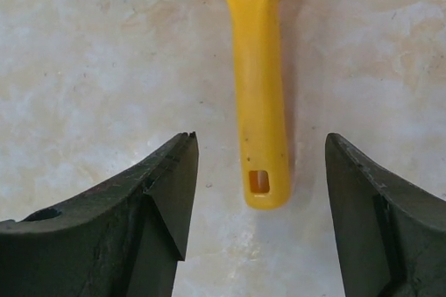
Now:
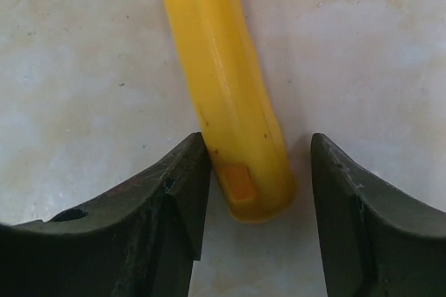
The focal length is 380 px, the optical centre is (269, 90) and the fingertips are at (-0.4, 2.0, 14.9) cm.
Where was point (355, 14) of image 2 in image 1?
[376, 88]
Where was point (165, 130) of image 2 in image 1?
[221, 139]
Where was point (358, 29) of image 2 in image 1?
[376, 100]
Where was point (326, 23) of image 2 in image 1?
[352, 90]
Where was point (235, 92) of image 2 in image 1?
[267, 125]
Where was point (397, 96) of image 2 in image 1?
[390, 159]
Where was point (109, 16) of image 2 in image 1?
[203, 51]
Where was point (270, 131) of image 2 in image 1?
[285, 154]
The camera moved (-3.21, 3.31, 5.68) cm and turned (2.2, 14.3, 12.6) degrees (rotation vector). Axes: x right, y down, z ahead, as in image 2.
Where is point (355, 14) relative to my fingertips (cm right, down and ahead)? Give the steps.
Match in image 1: (376, 88)
Lens distortion: small
Corrected for the turn = (376, 88) rotated by (-2.2, -14.3, -12.6) degrees = (278, 90)
Parallax in x = 278 - 355 = -77 px
Pixels from centre = 278 - 269 = 9 px
Depth = (focal length * move right - pixels from centre * move ahead) / parallax = (380 * (-3.21) - 9 * 5.68) / (-77) = (-1219.8 - 51.12) / (-77) = -1270.92 / (-77) = 16.5 cm
Right of the camera = (x - centre x) * depth / focal length = (355 - 269) * 16.5 / 380 = 3.7 cm
Down from the camera = (y - centre y) * depth / focal length = (14 - 90) * 16.5 / 380 = -3.3 cm
From the fingertips = (right, down, depth) - fingertips = (3.7, -3.3, 16.5) - (-0.4, 2.0, 14.9) = (4.1, -5.3, 1.6) cm
Between the fingers? no
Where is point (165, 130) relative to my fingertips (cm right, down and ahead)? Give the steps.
Match in image 1: (221, 139)
Lens distortion: small
Corrected for the turn = (221, 139) rotated by (-2.2, -14.3, -12.6) degrees = (134, 178)
Parallax in y = 178 - 130 = 48 px
Pixels from centre = 178 - 90 = 88 px
Depth = (focal length * move down - pixels from centre * move ahead) / parallax = (380 * 3.31 - 88 * 5.68) / 48 = (1257.8 - 499.84) / 48 = 757.96 / 48 = 15.8 cm
Right of the camera = (x - centre x) * depth / focal length = (165 - 269) * 15.8 / 380 = -4.3 cm
Down from the camera = (y - centre y) * depth / focal length = (130 - 90) * 15.8 / 380 = 1.7 cm
From the fingertips = (right, down, depth) - fingertips = (-4.3, 1.7, 15.8) - (-0.4, 2.0, 14.9) = (-3.9, -0.3, 0.9) cm
Between the fingers? maybe
